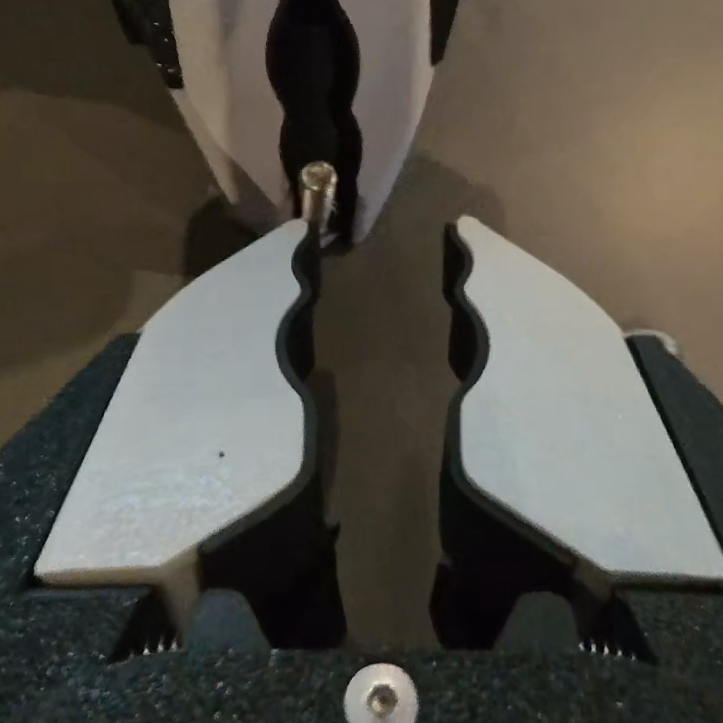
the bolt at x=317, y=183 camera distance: 15.2 cm
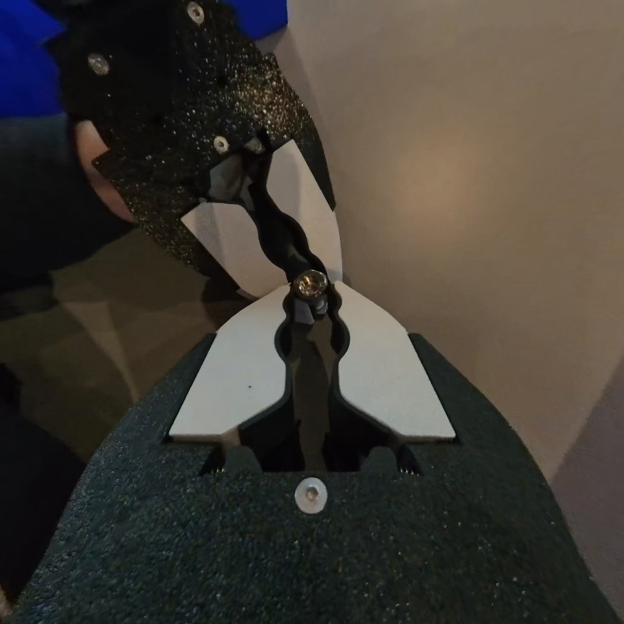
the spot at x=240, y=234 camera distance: 13.0 cm
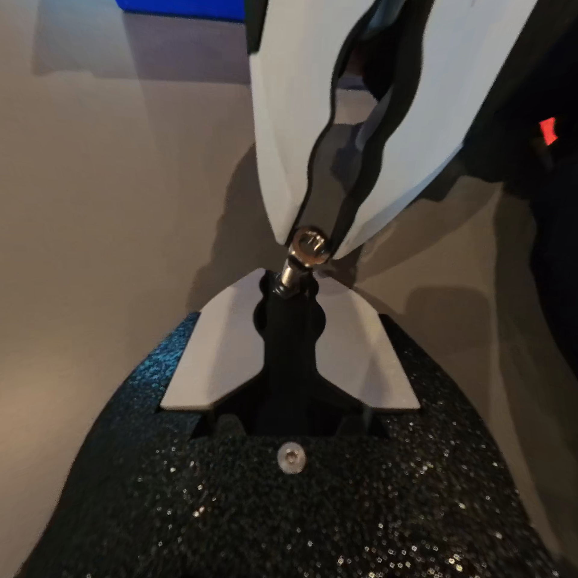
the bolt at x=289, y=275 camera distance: 12.1 cm
